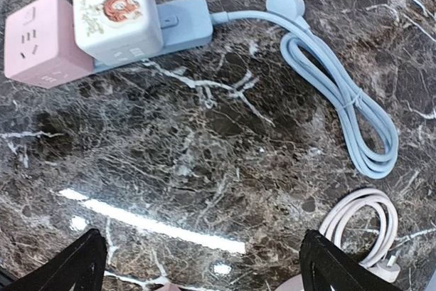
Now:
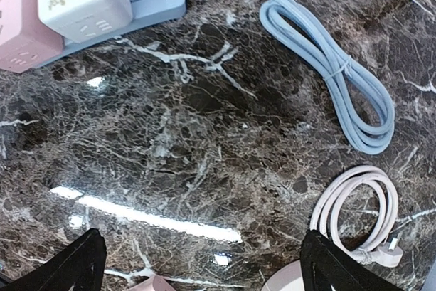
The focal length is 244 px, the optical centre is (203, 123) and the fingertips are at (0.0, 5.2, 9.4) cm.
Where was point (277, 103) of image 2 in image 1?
[292, 130]
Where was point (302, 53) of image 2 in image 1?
[318, 85]
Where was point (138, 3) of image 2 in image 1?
[168, 31]
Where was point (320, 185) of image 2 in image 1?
[326, 206]
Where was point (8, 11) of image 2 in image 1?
[42, 31]
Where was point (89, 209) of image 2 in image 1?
[110, 220]
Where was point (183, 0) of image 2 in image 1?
[211, 30]
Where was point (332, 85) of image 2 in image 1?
[343, 115]
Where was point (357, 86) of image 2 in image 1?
[365, 116]
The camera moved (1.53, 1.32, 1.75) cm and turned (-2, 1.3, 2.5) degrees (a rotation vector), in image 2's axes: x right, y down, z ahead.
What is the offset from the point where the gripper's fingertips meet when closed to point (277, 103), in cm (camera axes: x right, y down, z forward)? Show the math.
Match in image 1: (292, 130)
Lens distortion: small
With the camera's turn undone = (292, 130) rotated by (2, -1.3, -2.5) degrees = (286, 118)
Disparity in y = 118 - 103 = 15 px
Pixels from centre = 118 - 123 = -5 px
Depth = (focal length * move down - pixels from centre * move ahead) / disparity = (244 * 1.32 - (-5) * 1.75) / 15 = (322.08 - (-8.75)) / 15 = 330.83 / 15 = 22.1 cm
Right of the camera: about 7.0 cm
Down from the camera: about -1.8 cm
From the fingertips = (right, down, depth) - fingertips = (7.0, -1.8, 22.1) - (0.0, 5.2, 9.4) = (7.0, -7.0, 12.7) cm
If I closed now, would that point be between the fingertips? no
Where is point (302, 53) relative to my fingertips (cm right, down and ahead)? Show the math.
Match in image 1: (318, 85)
Lens distortion: too large to triangulate
Depth by eye: about 19.3 cm
Right of the camera: about 8.6 cm
Down from the camera: about -6.0 cm
From the fingertips = (right, down, depth) - fingertips = (8.6, -6.0, 19.3) - (0.0, 5.2, 9.4) = (8.6, -11.2, 9.9) cm
If I closed now, would that point be between the fingertips? no
